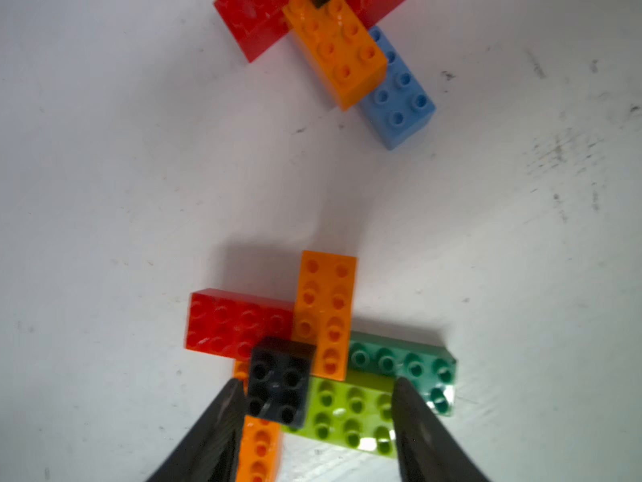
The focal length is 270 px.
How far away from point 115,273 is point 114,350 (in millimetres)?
56

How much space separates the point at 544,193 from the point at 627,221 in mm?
49

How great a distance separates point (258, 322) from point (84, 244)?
0.572ft

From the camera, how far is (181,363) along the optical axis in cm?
20.2

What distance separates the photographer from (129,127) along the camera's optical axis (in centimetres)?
21.8

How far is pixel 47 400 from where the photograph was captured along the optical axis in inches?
8.56

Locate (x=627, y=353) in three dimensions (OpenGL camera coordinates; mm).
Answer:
(184, -63, -164)

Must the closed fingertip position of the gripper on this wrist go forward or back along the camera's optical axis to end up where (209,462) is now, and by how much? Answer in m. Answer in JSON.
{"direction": "back", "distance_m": 0.029}

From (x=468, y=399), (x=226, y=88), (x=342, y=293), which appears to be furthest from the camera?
(x=226, y=88)

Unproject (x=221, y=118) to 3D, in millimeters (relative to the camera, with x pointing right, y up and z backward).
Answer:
(-76, 88, -206)

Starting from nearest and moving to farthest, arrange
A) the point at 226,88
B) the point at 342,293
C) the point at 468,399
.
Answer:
the point at 342,293
the point at 468,399
the point at 226,88

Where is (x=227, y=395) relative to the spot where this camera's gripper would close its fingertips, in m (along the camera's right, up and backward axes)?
(-0.029, 0.005, 0.011)

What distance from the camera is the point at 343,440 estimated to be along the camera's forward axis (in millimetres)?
146

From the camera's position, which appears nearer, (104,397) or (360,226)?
(360,226)

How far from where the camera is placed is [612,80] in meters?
0.170

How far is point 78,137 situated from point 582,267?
0.382 metres

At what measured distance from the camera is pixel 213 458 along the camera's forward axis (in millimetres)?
70

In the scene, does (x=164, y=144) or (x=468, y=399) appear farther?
(x=164, y=144)

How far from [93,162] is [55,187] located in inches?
1.58

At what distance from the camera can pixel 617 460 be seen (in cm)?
16.2

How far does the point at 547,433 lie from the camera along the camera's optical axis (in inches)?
6.61

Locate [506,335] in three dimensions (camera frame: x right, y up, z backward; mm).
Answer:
(118, -56, -173)

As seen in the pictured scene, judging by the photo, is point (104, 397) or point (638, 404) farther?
point (104, 397)

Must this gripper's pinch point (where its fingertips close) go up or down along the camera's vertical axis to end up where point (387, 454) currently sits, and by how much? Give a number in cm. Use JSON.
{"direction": "down", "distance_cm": 5.5}

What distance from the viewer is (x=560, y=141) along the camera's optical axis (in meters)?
0.173

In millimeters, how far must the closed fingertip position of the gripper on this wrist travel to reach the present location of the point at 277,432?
83

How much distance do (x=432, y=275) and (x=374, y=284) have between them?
0.039m
